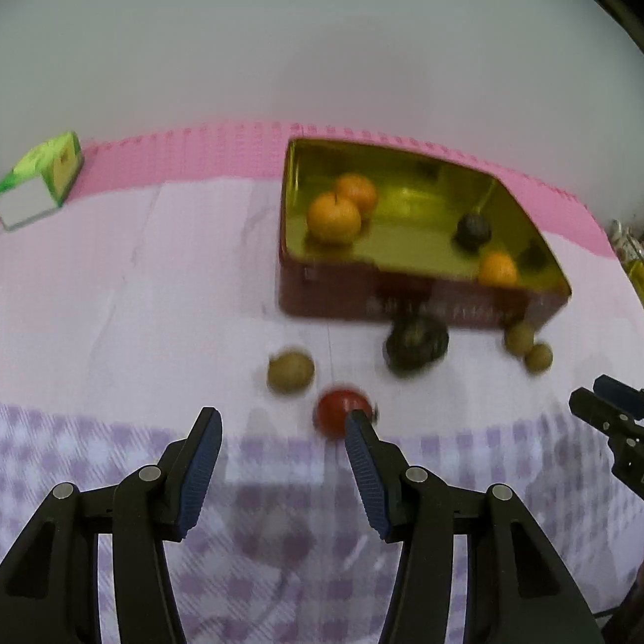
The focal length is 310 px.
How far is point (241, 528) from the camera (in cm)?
13.3
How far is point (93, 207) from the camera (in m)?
0.269
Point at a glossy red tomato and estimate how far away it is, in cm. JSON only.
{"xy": [336, 403], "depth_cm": 14.5}
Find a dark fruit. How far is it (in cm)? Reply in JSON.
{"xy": [416, 341], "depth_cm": 16.4}
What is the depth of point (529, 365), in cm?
17.4
